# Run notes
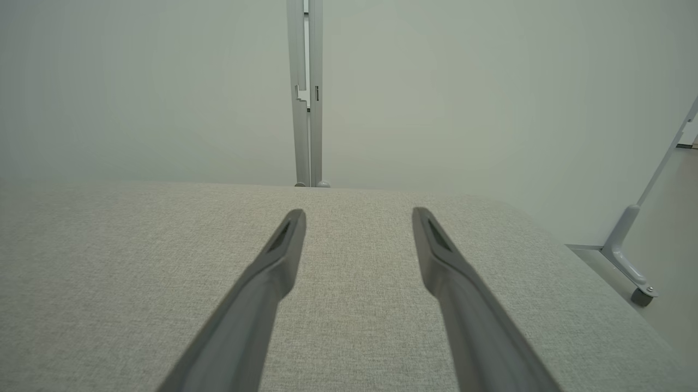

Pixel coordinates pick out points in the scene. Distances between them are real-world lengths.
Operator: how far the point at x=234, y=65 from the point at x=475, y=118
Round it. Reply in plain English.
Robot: Best guess: 0.61m.
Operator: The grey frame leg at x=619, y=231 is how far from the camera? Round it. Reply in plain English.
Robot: The grey frame leg at x=619, y=231 sits about 0.80m away.
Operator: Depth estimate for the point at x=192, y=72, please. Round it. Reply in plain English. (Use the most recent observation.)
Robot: It's about 0.65m away.
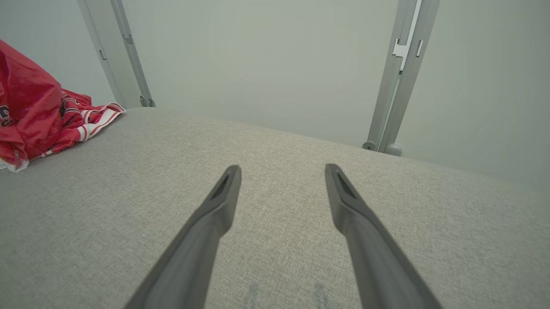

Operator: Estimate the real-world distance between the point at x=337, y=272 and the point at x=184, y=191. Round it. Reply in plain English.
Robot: My estimate is 0.18m.
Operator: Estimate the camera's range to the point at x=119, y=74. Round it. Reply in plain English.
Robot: Close to 0.88m.
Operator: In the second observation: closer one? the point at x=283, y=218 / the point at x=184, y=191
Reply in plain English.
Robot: That's the point at x=283, y=218.
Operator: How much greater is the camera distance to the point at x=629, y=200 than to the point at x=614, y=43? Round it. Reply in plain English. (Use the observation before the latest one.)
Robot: Around 0.18m, I think.
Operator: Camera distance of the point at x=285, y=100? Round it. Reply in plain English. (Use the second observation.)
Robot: It's roughly 0.67m from the lens.
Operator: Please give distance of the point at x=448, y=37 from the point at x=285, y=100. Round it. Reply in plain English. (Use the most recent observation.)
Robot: Looks like 0.42m.
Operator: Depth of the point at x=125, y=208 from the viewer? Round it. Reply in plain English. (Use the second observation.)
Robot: It's about 0.23m away.
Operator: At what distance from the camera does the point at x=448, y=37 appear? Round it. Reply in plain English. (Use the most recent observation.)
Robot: 0.43m.
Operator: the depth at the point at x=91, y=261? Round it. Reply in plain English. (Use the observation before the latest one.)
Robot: It's roughly 0.28m from the lens.
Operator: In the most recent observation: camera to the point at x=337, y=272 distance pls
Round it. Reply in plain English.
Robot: About 0.17m from the camera.
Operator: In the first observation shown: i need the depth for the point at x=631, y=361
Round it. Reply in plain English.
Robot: It's about 0.22m away.
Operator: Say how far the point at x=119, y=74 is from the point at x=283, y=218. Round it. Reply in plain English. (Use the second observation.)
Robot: Estimated: 1.03m.
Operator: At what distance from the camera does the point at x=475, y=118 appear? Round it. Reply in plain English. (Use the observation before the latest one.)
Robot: Maybe 0.69m.
